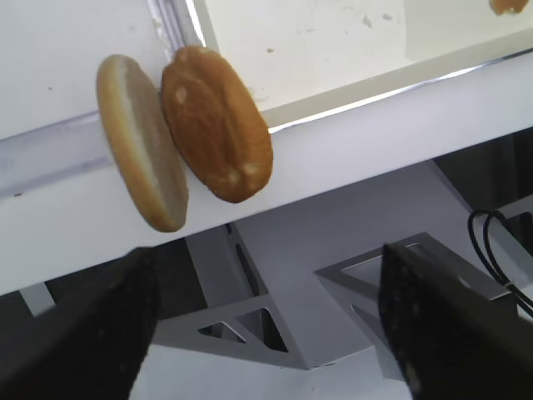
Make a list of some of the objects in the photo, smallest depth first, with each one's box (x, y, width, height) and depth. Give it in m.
1. brown bread roll: [97, 55, 91, 177]; 0.175 m
2. brown bread roll: [162, 46, 111, 156]; 0.201 m
3. clear plastic container: [0, 0, 198, 197]; 0.254 m
4. white tray: [195, 0, 338, 128]; 0.265 m

